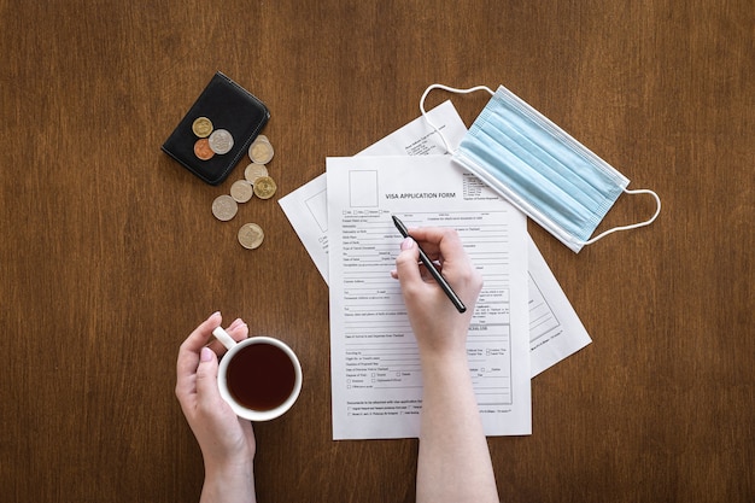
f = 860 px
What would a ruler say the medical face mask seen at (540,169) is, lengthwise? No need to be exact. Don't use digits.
two hundred sixty-four millimetres
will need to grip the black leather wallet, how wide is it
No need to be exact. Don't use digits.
seventy-two millimetres
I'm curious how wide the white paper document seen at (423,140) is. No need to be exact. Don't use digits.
two hundred nineteen millimetres
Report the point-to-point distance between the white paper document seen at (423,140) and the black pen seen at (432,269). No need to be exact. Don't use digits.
one hundred forty-four millimetres
